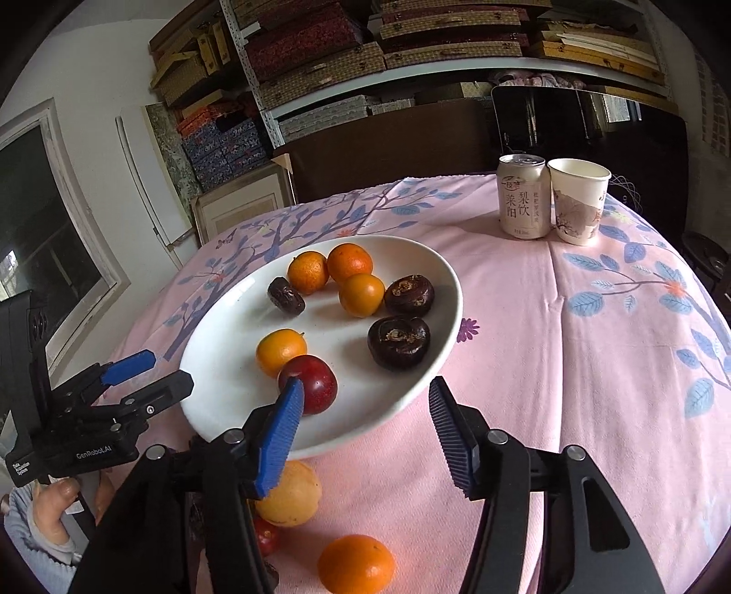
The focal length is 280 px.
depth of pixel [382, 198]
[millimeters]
453 mm.
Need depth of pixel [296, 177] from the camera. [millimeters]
1106 mm.
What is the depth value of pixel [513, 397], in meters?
0.156 m.
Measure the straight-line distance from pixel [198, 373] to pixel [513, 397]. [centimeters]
25.6 cm.
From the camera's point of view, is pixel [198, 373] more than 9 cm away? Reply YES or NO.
YES.
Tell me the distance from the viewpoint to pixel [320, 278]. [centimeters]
27.7 cm.
